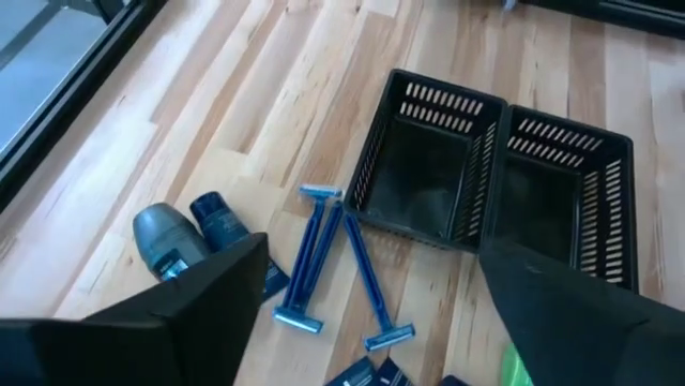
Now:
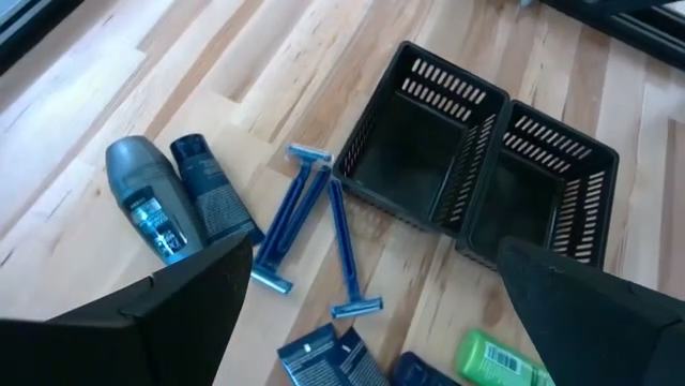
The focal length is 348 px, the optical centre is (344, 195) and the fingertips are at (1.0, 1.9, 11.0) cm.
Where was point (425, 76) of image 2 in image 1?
[420, 98]
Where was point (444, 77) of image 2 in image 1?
[439, 96]
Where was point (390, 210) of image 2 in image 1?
[407, 235]
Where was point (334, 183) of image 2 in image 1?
[349, 217]
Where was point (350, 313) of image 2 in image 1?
[384, 344]
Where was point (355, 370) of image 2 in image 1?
out of view
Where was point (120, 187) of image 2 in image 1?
[149, 253]
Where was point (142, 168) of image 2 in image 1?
[167, 233]
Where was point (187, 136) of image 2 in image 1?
[204, 195]
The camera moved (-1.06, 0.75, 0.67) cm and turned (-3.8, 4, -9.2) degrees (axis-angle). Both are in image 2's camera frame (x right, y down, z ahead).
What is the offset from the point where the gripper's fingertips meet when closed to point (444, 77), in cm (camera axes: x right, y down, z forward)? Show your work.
Match in image 1: (439, 96)
Lens distortion: small
With the camera's turn undone = (439, 96) rotated by (3.8, -4, 9.2) degrees = (431, 87)
Shift in x = 431 - 444 = -13 px
Pixels from centre = 431 - 344 = 87 px
Depth = (focal length · move right - pixels from centre · move ahead) / shift = (348 · (-1.06) - 87 · 0.67) / (-13) = (-368.88 - 58.29) / (-13) = -427.17 / (-13) = 32.9 cm
Right of the camera = (x - centre x) · depth / focal length = (444 - 344) · 32.9 / 348 = 9.5 cm
Down from the camera = (y - centre y) · depth / focal length = (77 - 195) · 32.9 / 348 = -11.2 cm
Offset = (right, down, depth) - fingertips = (9.5, -11.2, 32.9) - (1.0, 1.9, 11.0) = (8.5, -13.1, 21.9) cm
Between the fingers? no
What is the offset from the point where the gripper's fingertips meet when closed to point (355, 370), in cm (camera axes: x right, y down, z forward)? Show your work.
Match in image 1: out of view, so can't triangulate
Estimated depth ≈ 24.1 cm
Right of the camera = (x - centre x) · depth / focal length = (355 - 344) · 24.1 / 348 = 0.8 cm
Down from the camera = (y - centre y) · depth / focal length = (370 - 195) · 24.1 / 348 = 12.1 cm
Offset = (right, down, depth) - fingertips = (0.8, 12.1, 24.1) - (1.0, 1.9, 11.0) = (-0.2, 10.2, 13.1) cm
Between the fingers? no
